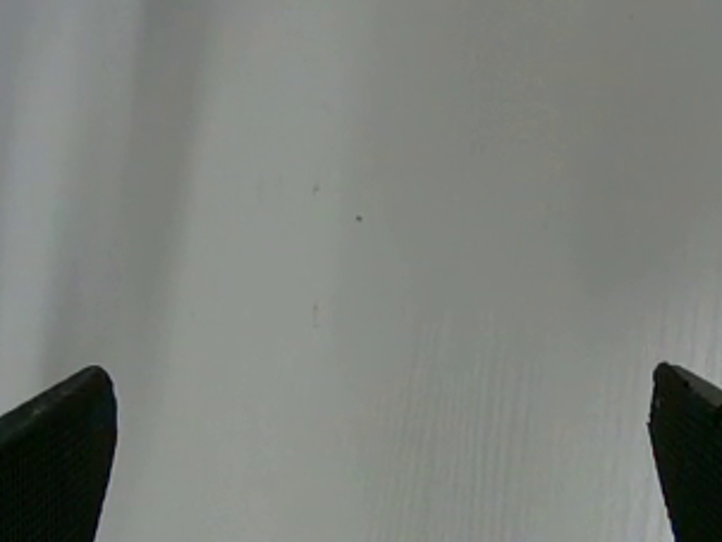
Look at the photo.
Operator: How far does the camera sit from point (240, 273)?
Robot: 42.9 cm.
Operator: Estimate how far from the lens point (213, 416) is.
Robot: 43.7 cm.
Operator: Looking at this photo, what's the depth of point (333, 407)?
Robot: 38.4 cm.
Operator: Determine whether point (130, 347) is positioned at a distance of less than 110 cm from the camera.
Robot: Yes.
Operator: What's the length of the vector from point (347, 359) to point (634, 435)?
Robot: 12.8 cm.
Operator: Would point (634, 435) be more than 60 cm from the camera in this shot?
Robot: No.
